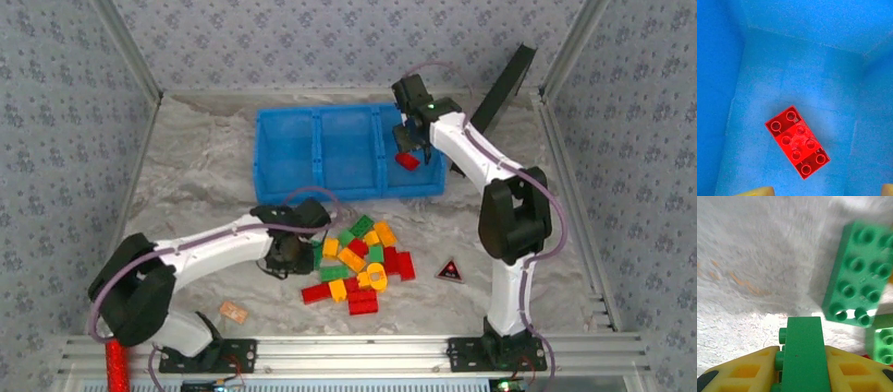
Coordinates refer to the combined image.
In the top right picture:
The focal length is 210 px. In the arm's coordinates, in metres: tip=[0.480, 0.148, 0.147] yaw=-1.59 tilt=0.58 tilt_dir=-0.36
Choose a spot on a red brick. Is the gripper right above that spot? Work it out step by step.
Red brick: at (798, 142)
Where the gripper would land: (804, 166)
Gap right in the picture: about -0.005 m
Gap up in the picture: about 0.023 m
Picture right, in the arm's axes = (cos(yaw), sin(yaw)) = (cos(-1.59), sin(-1.59)) = (-0.019, -1.000)
Picture up, in the arm's axes = (-sin(yaw), cos(yaw)) = (1.000, -0.019)
Move = gap right * picture right + gap up * picture up = -0.005 * (-0.019, -1.000) + 0.023 * (1.000, -0.019) = (0.023, 0.005) m
New position = tip + move = (0.480, 0.148) + (0.023, 0.005) = (0.503, 0.153) m
Length of the move = sqrt(0.023^2 + 0.005^2) = 0.024 m
Lined up (within 0.02 m)? 0.024 >= 0.02, so no
